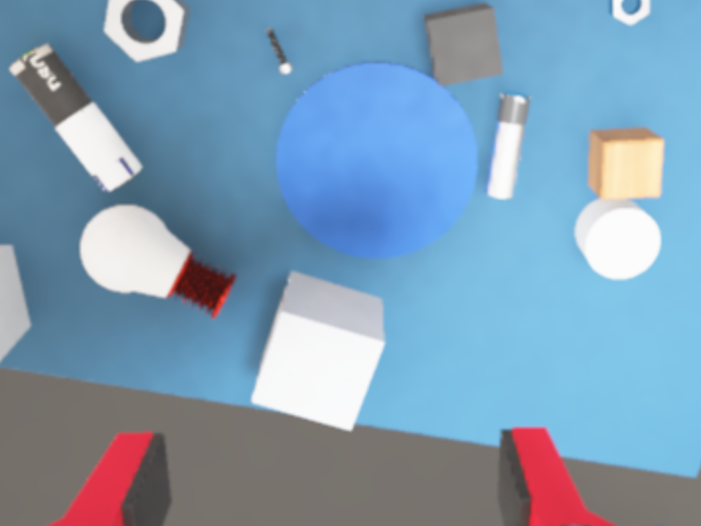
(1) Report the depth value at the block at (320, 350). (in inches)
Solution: 15.3 in.
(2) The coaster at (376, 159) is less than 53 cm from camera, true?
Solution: Yep.
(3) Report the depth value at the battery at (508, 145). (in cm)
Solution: 38.7 cm.
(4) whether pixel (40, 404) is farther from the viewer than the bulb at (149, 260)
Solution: Yep.
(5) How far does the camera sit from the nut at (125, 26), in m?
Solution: 0.373 m.
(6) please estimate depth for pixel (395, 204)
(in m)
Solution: 0.410 m.
